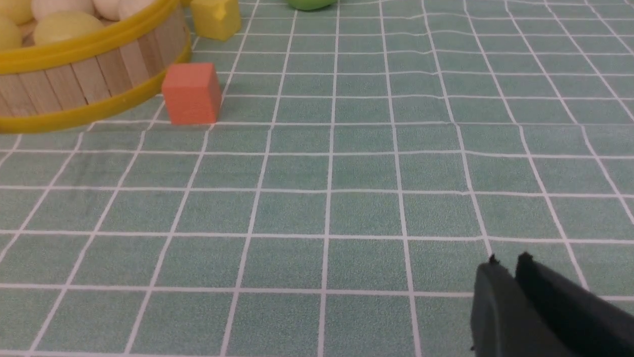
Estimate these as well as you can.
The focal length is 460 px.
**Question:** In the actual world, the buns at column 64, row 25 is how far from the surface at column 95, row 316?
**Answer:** 0.250 metres

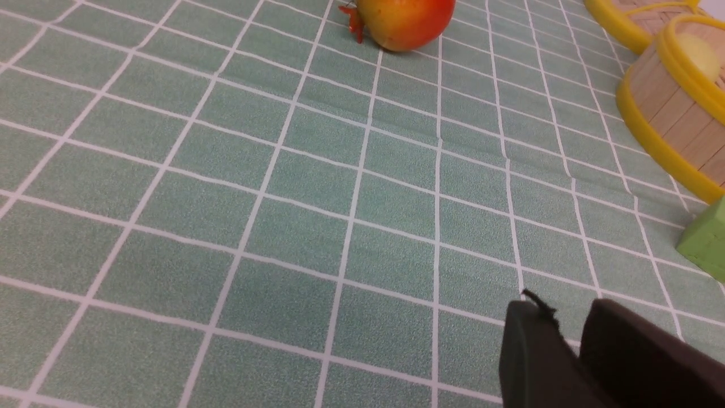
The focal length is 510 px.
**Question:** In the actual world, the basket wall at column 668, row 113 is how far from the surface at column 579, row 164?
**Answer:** 0.096 metres

